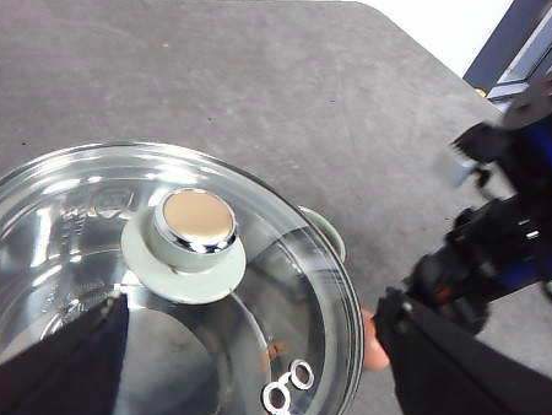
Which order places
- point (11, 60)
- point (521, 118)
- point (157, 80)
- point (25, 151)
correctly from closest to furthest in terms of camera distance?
point (521, 118)
point (25, 151)
point (11, 60)
point (157, 80)

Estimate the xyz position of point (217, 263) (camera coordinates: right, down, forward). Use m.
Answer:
(-0.032, 0.030, 0.300)

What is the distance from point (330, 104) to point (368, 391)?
439 millimetres

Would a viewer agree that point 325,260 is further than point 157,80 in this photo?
No

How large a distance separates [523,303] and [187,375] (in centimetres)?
42.2

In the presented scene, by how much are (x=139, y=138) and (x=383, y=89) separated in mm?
449

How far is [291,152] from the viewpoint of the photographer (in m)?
0.69

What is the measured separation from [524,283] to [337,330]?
0.14 metres

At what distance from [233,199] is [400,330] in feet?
0.94

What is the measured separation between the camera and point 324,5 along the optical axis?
3.494 feet

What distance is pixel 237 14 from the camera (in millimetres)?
906

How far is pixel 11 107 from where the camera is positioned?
0.56m

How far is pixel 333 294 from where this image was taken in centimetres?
37.5

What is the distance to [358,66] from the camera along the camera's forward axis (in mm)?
925

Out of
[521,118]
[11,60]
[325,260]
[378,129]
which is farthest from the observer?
[378,129]

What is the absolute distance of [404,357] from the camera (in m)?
0.12

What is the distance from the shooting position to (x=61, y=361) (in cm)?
9.4

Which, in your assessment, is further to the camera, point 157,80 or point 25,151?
point 157,80

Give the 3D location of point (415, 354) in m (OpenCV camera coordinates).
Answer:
(0.027, 0.029, 0.111)

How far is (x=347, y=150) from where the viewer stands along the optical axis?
0.74m

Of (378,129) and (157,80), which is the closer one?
(157,80)

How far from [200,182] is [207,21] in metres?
0.53

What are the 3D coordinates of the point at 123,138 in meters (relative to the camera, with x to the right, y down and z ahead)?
(-0.165, -0.075, 0.596)
